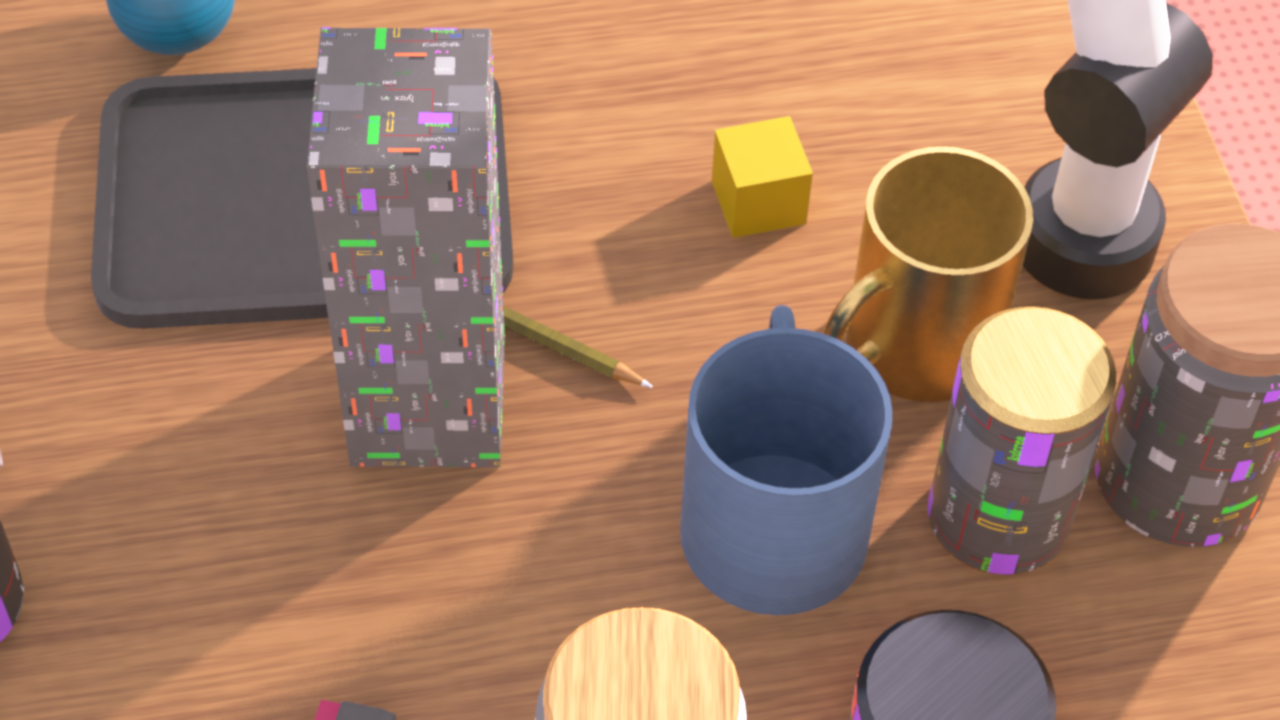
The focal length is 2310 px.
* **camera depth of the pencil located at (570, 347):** 111.4 cm
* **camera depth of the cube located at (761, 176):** 114.2 cm
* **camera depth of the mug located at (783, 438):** 107.4 cm
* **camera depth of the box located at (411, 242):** 94.9 cm
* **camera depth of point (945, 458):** 102.1 cm
